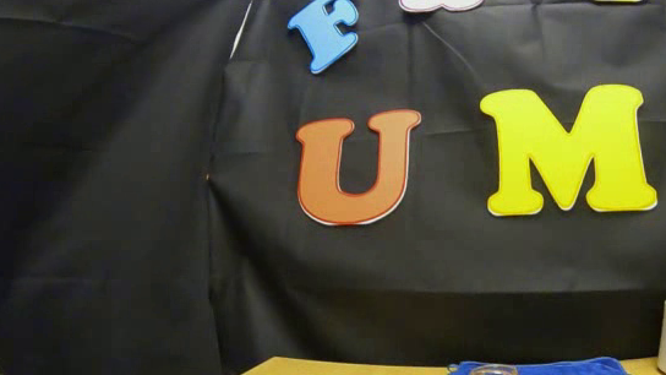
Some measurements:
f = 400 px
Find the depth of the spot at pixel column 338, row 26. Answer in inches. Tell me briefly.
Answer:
41.0 in from the camera.
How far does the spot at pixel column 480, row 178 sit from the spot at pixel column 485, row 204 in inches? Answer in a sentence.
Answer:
It comes to 2.3 in.
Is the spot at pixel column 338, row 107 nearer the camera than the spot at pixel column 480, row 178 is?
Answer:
No.
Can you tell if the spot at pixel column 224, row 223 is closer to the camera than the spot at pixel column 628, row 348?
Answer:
No.
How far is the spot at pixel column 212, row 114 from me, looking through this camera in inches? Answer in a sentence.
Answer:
The depth is 40.6 in.
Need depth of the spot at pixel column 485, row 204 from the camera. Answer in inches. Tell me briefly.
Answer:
26.7 in.
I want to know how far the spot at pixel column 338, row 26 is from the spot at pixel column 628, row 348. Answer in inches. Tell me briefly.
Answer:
Around 44.8 in.
